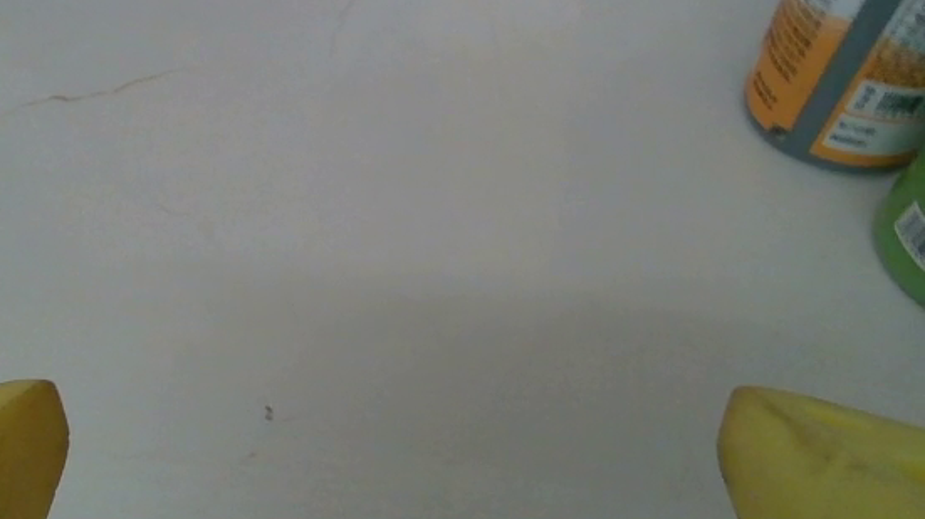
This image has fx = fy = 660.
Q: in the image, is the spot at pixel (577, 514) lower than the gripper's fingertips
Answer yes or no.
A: Yes
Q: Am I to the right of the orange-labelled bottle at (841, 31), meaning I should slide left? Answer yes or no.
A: No
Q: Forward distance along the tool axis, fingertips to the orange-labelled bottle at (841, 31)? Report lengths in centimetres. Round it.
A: 9
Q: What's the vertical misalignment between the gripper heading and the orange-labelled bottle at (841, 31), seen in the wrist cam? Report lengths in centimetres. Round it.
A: up: 3
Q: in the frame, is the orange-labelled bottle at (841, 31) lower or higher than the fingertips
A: Higher
